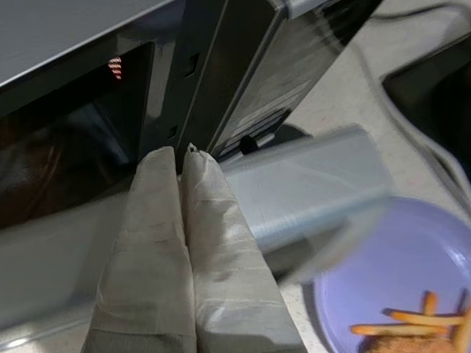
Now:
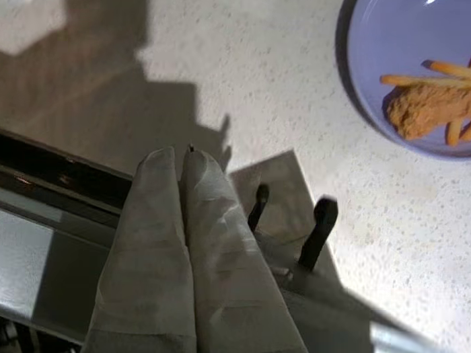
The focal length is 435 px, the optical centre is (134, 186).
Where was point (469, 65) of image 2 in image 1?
[422, 312]
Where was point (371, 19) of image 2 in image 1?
[331, 279]
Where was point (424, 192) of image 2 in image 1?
out of view
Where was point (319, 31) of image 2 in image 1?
[289, 289]
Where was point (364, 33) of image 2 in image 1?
[327, 290]
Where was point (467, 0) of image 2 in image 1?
[404, 256]
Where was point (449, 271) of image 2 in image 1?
out of view
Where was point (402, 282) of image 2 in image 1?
out of view
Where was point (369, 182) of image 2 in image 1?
out of view
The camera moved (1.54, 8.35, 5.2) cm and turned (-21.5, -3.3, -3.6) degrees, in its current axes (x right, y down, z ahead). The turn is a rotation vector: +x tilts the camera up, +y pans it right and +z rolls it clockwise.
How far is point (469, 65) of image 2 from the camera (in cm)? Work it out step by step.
Same point in image 1: (422, 312)
Lens distortion: too large to triangulate
Depth ≈ 36.2 cm
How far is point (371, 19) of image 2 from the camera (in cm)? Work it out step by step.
Same point in image 1: (331, 279)
Lens distortion: small
Without the rotation = (331, 279) rotated by (21.5, 3.3, 3.6) degrees = (358, 127)
Disparity in y = 127 - 19 = 108 px
Pixels from centre = 127 - 186 = -59 px
Depth = (focal length · move down - pixels from centre · move ahead) / disparity = (435 · 8.35 - (-59) · 5.2) / 108 = (3632.25 - (-306.8)) / 108 = 3939.05 / 108 = 36.5 cm
